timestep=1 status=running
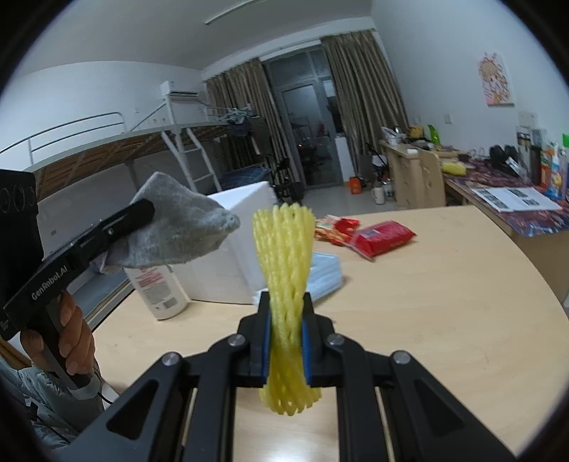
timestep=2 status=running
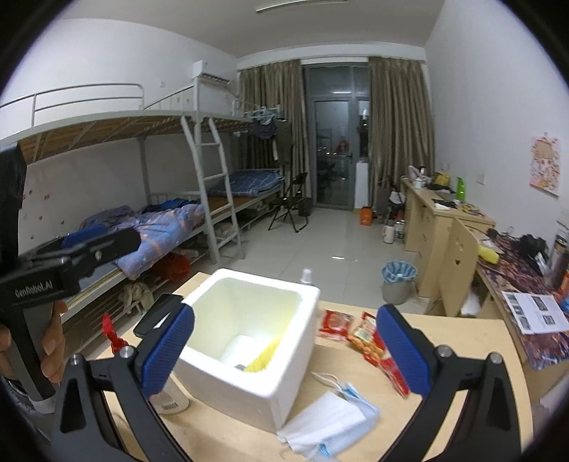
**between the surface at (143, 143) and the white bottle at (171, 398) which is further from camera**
The surface at (143, 143).

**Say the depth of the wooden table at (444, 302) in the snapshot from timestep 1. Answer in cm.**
23.4 centimetres.

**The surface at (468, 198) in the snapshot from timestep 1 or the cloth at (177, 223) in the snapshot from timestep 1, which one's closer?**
The cloth at (177, 223) in the snapshot from timestep 1.

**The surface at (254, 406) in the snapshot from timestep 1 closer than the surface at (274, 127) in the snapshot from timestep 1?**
Yes.

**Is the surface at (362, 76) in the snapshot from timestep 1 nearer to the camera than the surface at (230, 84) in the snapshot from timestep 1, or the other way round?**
The surface at (362, 76) in the snapshot from timestep 1.

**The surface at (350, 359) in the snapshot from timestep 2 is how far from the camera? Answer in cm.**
35.4 centimetres.

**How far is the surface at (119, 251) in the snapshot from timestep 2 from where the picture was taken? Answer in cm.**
11.4 centimetres.

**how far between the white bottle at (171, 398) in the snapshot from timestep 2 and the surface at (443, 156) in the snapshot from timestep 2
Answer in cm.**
333.8 centimetres.

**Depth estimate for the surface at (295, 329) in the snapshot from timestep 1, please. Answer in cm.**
9.2 centimetres.

